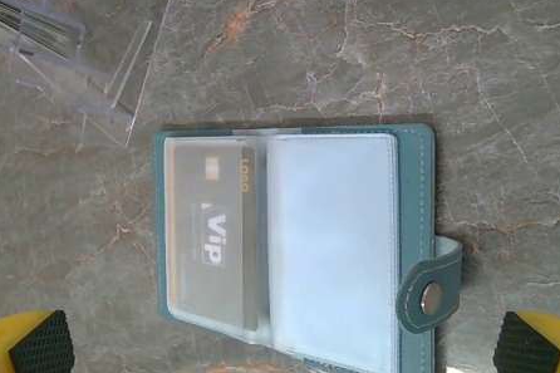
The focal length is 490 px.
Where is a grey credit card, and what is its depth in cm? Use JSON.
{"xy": [210, 178], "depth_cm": 24.0}
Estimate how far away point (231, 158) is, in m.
0.23
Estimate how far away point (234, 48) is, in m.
0.24
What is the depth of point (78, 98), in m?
0.33
